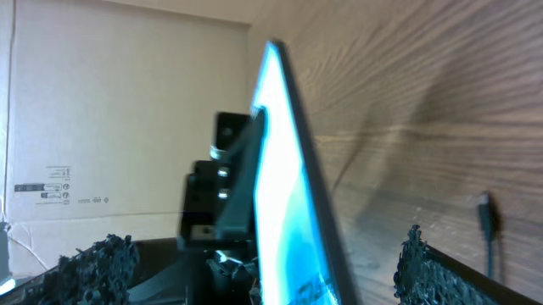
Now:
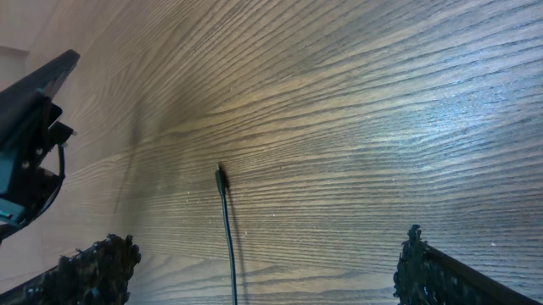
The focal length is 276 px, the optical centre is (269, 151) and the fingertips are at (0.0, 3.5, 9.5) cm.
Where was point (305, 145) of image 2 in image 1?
out of view
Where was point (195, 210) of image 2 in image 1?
[427, 234]
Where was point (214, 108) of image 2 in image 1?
[494, 114]
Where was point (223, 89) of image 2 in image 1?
[522, 88]
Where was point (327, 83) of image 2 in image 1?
out of view
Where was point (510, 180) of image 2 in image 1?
out of view
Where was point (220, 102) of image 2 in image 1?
[510, 106]
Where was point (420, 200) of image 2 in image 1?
out of view
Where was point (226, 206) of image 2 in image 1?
[490, 256]
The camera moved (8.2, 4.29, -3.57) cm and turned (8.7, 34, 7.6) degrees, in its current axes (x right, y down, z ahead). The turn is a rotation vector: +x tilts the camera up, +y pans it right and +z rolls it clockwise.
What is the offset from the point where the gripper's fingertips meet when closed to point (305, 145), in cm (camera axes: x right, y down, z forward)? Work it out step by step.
Match in image 1: out of view, so can't triangulate
Depth ≈ 23.2 cm
Right of the camera = (x − centre x) × depth ÷ focal length = (305 − 269) × 23.2 ÷ 276 = 3.0 cm
Down from the camera = (y − centre y) × depth ÷ focal length = (145 − 151) × 23.2 ÷ 276 = -0.5 cm
Offset = (right, down, depth) − fingertips = (3.0, -0.5, 23.2) − (0.0, 3.5, 9.5) = (3.0, -4.0, 13.7) cm
Between the fingers? no
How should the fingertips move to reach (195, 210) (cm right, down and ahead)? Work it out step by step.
Match in image 1: (427, 234)
Lens distortion: small
With the camera's turn undone = (427, 234) rotated by (-8.7, -34, -7.6) degrees = (263, 258)
Shift in x = 263 − 195 = 68 px
Pixels from centre = 263 − 269 = -6 px
Depth = (focal length × move right − pixels from centre × move ahead) ÷ shift = (276 × 8.2 − (-6) × (-3.57)) ÷ 68 = (2263.2 − 21.42) ÷ 68 = 2241.78 ÷ 68 = 33.0 cm
Right of the camera = (x − centre x) × depth ÷ focal length = (195 − 269) × 33.0 ÷ 276 = -8.8 cm
Down from the camera = (y − centre y) × depth ÷ focal length = (210 − 151) × 33.0 ÷ 276 = 7.1 cm
Offset = (right, down, depth) − fingertips = (-8.8, 7.1, 33.0) − (0.0, 3.5, 9.5) = (-8.8, 3.6, 23.5) cm
Between the fingers? no
